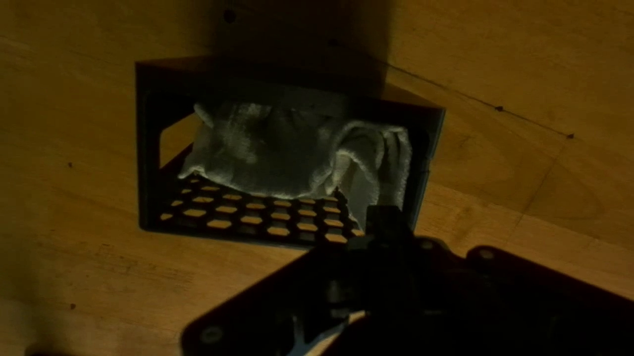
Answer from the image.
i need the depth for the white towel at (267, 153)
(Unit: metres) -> 0.212 metres, roughly.
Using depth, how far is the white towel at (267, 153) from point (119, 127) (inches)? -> Roughly 6.1 inches.
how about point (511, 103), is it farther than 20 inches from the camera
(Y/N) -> N
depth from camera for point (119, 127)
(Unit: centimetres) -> The camera is 29.3 centimetres from point (119, 127).
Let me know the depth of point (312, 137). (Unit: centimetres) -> Maybe 20.7 centimetres.
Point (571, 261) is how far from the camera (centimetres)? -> 34.4 centimetres.
